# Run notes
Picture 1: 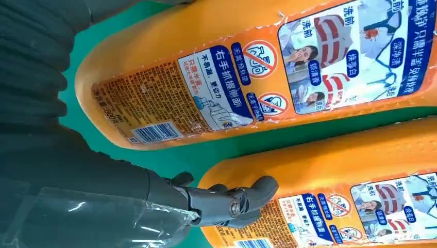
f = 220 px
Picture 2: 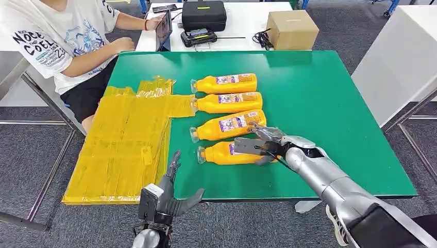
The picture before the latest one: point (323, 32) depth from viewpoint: 8.4 cm
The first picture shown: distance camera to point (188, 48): 10.0 cm
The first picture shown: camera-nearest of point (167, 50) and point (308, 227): point (167, 50)
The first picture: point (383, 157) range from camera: 11.7 cm
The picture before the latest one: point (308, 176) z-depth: 13.0 cm
